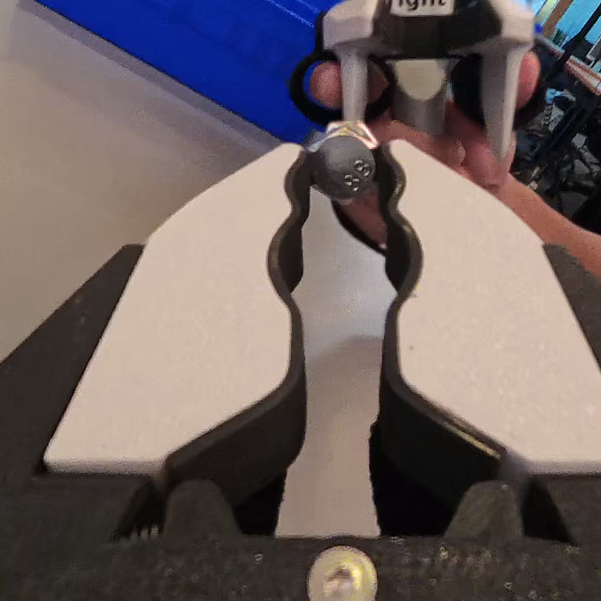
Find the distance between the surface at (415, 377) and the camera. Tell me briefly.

Roughly 7.4 centimetres.

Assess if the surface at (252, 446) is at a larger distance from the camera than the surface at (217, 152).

nope

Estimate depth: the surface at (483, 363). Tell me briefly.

About 7.5 centimetres from the camera.

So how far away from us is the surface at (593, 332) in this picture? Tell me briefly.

Its depth is about 7.7 centimetres.

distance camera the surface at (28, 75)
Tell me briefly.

It's roughly 36.6 centimetres from the lens.

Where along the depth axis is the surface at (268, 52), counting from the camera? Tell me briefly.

Estimated at 42.6 centimetres.

